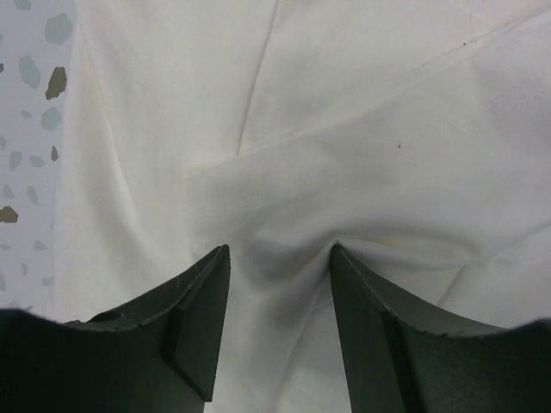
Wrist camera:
Q: So how far away from us is the spot at column 342, row 320 in this picture, in inches? Digits only.
A: 4.7
Q: Can you tell how far the spot at column 276, row 211 is from the camera, in inches? Digits only.
A: 5.9
Q: What's the spatial distance between the spot at column 263, row 228 and the spot at column 201, row 368, in inches? Digits only.
A: 2.7
Q: Who's farther from the camera here, the spot at column 538, row 131 or the spot at column 201, row 368?
A: spot at column 538, row 131
